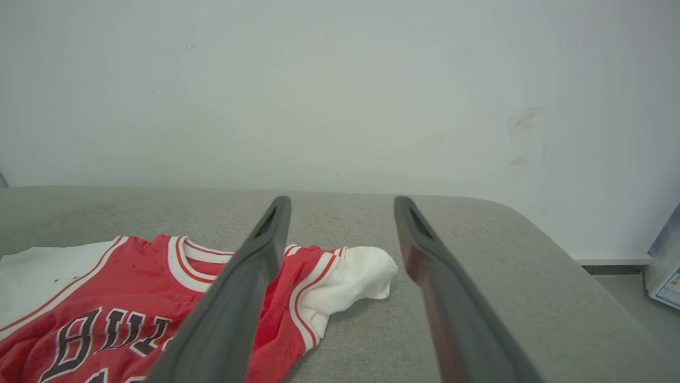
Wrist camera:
The distance between the lens and the garment at <132, 298> is 8 inches.
Straight-line distance, the bunched sleeve at <356, 282> to the garment at <132, 298>: 8 inches.
Measured from the camera, the surface at <94, 348> is 8 inches away.
In the comparison between the bunched sleeve at <356, 282> and the surface at <593, 116>, the closer to the camera is the bunched sleeve at <356, 282>.
From the viewpoint of this photo, the surface at <521, 48> is 20 inches away.
The surface at <487, 150> appears at a camera distance of 24 inches.
The surface at <164, 34> has a depth from the camera of 21 inches.
The distance from the camera to the surface at <546, 205> is 26 inches.
